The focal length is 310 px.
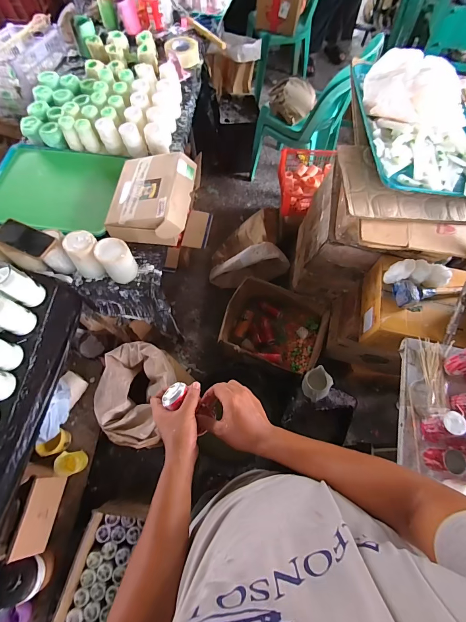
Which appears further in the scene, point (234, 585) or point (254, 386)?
point (254, 386)

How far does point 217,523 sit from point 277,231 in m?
1.44

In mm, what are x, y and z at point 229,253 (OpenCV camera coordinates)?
(-10, -297, 1621)

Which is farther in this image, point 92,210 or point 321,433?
point 321,433

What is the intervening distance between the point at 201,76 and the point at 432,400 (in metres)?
1.45

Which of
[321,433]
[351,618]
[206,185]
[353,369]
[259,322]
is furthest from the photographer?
[206,185]

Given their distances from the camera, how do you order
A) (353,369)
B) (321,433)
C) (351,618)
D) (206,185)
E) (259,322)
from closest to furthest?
(351,618), (321,433), (353,369), (259,322), (206,185)

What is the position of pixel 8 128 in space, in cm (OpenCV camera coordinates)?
(-108.6, -89.1, 160.4)

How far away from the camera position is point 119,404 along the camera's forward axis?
1123 mm

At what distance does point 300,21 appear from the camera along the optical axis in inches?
74.61

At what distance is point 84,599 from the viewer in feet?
3.21

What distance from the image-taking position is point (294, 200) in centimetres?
140.2

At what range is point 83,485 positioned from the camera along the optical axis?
1109 millimetres

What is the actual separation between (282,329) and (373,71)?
100.3cm

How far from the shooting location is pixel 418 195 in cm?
75.8

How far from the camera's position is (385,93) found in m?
0.75

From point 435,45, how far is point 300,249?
1.02 metres

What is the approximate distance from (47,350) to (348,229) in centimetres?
90.8

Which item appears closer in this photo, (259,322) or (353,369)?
(353,369)

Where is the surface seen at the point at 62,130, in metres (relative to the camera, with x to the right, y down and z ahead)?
(-0.548, -0.587, 1.058)

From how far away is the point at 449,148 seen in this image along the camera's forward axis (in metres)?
0.76

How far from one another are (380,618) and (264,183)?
194.3cm

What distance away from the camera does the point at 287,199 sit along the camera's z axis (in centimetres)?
144.1
